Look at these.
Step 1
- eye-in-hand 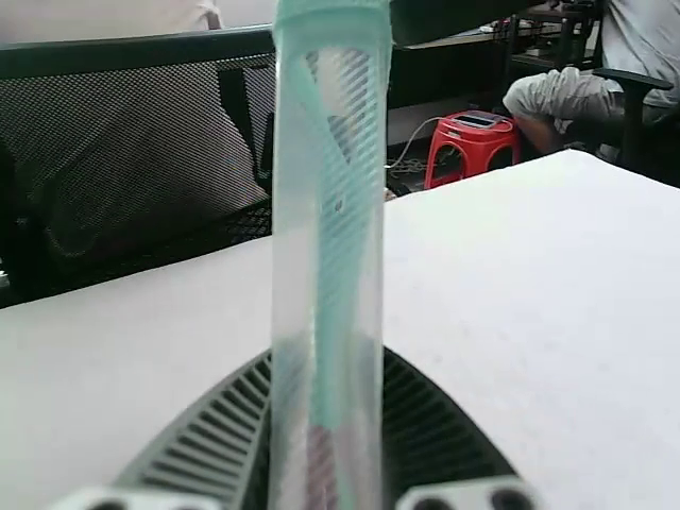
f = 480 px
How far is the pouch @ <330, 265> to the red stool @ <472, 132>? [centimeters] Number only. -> 170.1
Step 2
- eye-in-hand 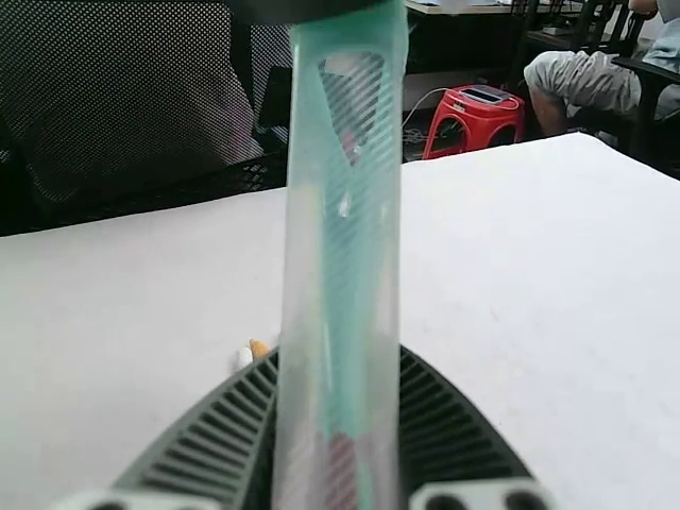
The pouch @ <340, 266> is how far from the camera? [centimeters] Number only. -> 13.7
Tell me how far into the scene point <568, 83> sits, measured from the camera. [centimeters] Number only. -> 152.8
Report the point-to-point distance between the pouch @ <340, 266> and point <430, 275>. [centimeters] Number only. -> 33.5
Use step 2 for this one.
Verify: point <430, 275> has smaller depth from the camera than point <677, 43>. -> yes
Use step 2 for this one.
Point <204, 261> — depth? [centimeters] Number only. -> 45.5
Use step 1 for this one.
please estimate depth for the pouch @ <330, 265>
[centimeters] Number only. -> 13.4
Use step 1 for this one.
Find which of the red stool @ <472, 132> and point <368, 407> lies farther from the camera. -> red stool @ <472, 132>
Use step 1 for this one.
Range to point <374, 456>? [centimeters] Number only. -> 12.6
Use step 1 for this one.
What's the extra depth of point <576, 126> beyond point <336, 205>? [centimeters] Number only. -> 142.6
